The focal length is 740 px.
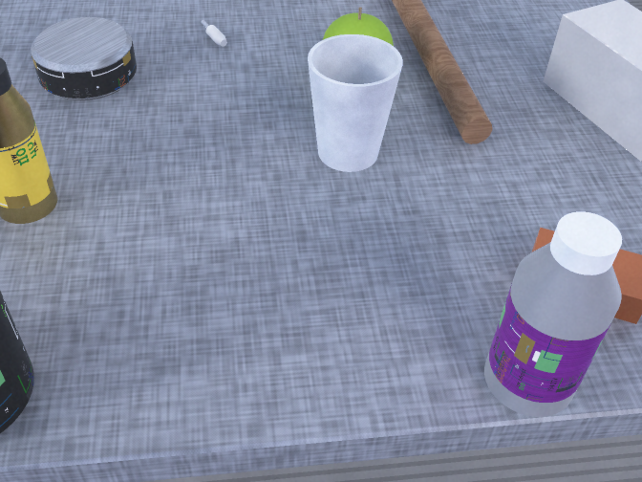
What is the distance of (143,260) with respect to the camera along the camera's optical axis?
1.638 ft

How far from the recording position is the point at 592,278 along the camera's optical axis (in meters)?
0.359

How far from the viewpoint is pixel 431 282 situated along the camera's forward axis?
1.622ft

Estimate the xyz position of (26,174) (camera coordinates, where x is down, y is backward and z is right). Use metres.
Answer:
(-0.045, -0.493, -0.199)

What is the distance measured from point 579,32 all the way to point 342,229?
0.263m

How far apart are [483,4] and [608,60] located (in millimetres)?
206

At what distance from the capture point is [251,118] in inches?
24.16

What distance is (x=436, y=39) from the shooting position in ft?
2.162

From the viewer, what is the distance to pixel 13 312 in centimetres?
46.5

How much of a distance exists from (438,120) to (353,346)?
0.805ft

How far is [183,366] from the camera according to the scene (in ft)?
1.447

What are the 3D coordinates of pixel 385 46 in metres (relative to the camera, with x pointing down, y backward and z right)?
(-0.142, -0.541, 0.047)

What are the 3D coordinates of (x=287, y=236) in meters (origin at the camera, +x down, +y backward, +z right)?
(-0.003, -0.519, -0.024)

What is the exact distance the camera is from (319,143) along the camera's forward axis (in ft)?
1.857

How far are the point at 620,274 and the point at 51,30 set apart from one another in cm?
49.7

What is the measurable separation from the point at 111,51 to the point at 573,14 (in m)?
0.384

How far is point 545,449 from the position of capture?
1.090 metres
